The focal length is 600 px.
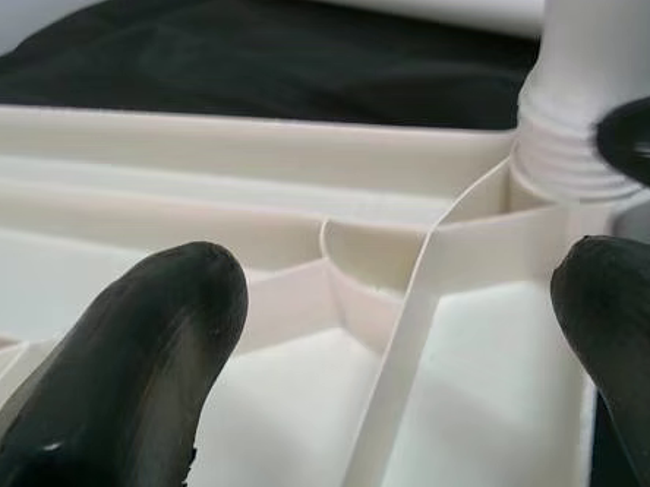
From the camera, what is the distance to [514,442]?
0.552 feet

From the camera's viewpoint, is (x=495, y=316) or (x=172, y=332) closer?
(x=172, y=332)

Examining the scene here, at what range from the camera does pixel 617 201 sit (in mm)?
169

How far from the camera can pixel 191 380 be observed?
0.268 feet

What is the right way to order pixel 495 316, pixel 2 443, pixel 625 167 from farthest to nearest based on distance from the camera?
pixel 495 316
pixel 625 167
pixel 2 443

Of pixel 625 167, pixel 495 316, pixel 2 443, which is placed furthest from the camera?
pixel 495 316

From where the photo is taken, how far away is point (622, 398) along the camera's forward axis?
0.082 metres

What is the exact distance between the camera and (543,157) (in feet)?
0.572

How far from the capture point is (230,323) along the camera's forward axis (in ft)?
0.321

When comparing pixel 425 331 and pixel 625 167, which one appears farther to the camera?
pixel 425 331

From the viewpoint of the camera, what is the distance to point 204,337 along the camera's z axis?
0.284ft

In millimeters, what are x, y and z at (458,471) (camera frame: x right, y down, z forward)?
(38, 64, 167)

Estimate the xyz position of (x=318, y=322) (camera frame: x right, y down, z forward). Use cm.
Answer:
(-0.2, 2.7, 21.0)

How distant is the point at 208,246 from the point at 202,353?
0.066 feet

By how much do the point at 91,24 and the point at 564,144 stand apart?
48.4 centimetres

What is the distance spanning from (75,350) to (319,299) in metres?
0.143

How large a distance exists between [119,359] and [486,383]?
0.459 feet

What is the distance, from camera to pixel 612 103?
0.160 metres

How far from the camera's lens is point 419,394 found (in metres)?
0.186

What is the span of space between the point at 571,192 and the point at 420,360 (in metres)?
0.070

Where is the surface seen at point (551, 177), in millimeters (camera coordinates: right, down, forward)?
(68, -20, 175)

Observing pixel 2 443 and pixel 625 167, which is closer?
pixel 2 443

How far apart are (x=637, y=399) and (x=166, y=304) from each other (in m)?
0.063
